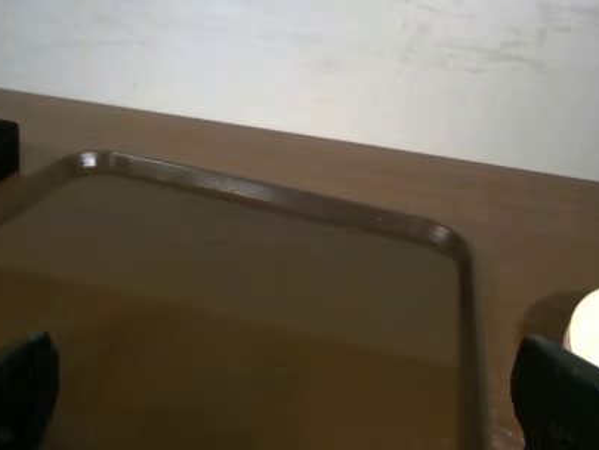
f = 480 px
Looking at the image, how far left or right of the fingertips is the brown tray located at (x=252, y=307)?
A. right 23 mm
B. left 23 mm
B
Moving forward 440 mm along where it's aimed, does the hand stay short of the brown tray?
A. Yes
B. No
B
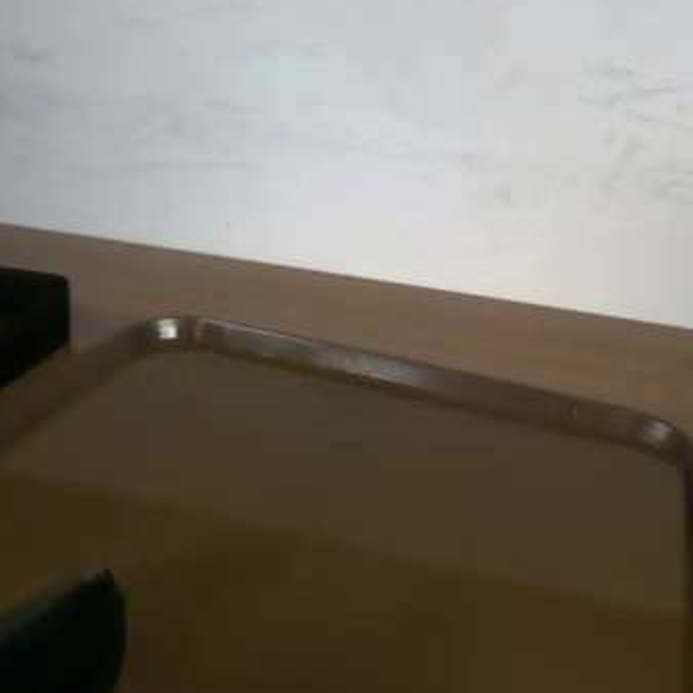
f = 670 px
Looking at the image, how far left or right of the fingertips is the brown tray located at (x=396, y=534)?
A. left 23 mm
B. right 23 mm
A
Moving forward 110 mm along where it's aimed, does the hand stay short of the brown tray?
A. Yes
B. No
A
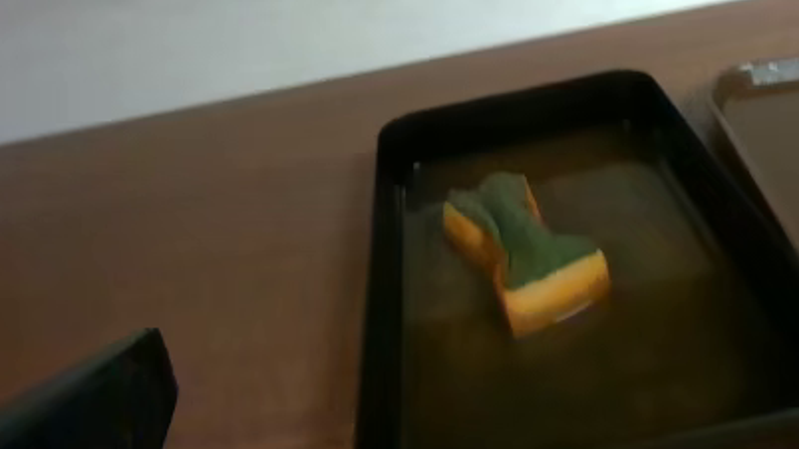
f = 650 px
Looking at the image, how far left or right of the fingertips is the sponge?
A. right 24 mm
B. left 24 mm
A
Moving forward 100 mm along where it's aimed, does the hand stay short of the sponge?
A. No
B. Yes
B
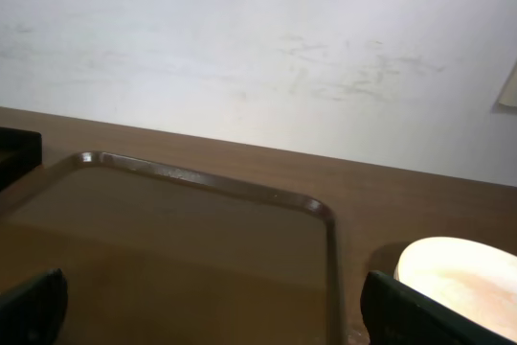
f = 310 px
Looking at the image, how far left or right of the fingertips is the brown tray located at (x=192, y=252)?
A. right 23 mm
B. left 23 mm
B
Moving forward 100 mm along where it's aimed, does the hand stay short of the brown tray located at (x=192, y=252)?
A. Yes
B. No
A
